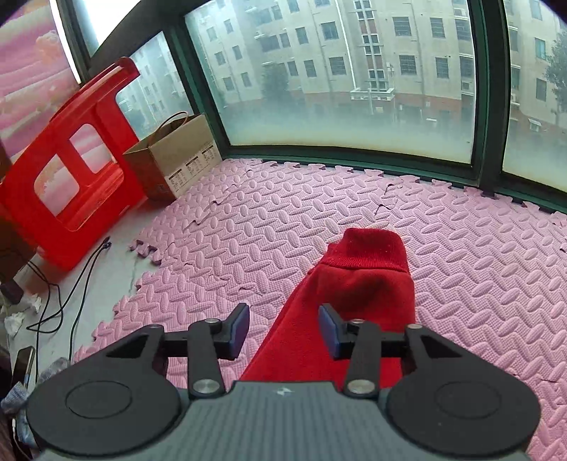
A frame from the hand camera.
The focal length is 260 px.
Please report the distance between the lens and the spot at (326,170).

Approx. 462 mm

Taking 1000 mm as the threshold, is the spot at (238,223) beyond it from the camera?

Nope

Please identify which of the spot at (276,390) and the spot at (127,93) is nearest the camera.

The spot at (276,390)

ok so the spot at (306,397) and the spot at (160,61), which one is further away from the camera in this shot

The spot at (160,61)

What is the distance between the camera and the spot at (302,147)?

Approx. 528 mm

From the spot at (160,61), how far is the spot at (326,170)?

Approx. 546 mm

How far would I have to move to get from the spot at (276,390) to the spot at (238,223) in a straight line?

Approx. 361 mm

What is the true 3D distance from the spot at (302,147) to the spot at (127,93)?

Approx. 690 mm

